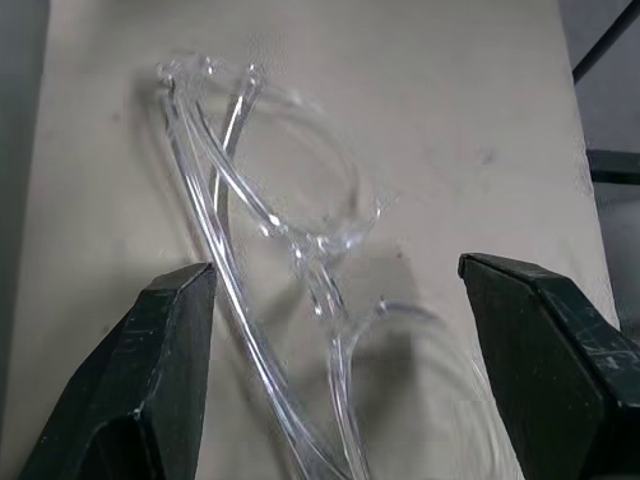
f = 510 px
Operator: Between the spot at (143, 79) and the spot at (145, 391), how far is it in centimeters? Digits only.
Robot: 9.6
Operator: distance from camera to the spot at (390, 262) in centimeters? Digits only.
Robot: 13.1
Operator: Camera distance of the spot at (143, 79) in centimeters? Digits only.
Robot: 13.1
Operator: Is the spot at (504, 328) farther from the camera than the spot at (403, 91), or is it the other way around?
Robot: spot at (403, 91)
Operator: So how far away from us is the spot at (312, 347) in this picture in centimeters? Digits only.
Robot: 11.8
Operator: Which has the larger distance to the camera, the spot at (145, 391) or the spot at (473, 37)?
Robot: spot at (473, 37)
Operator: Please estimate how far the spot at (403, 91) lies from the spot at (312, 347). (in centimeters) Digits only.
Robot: 8.1
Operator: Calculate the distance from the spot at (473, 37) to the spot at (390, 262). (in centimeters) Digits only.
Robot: 8.4
